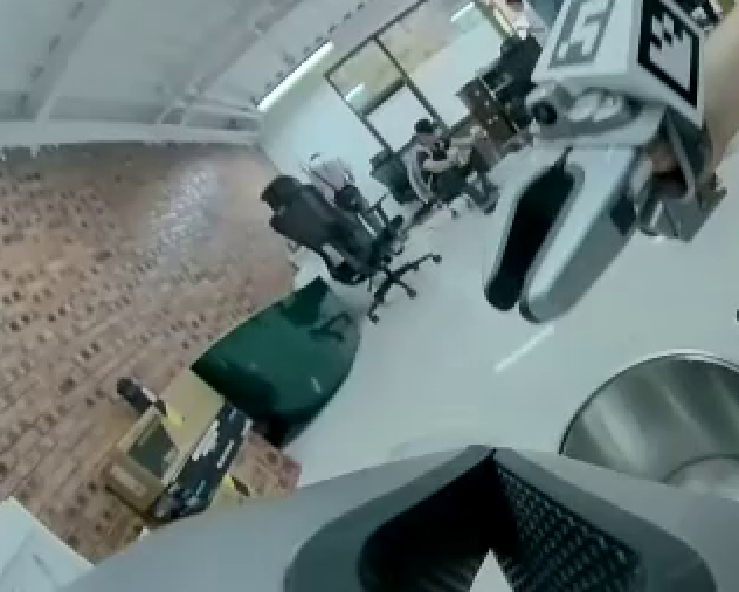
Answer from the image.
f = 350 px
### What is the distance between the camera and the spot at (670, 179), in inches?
Roughly 6 inches from the viewpoint.

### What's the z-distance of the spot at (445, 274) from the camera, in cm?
The spot at (445, 274) sits about 227 centimeters away.

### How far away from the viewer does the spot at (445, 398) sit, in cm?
Looks like 119 centimeters.

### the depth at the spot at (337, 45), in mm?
Its depth is about 4515 millimeters.

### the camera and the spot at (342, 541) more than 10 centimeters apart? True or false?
false

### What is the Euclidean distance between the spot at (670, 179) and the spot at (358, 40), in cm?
Just about 556 centimeters.

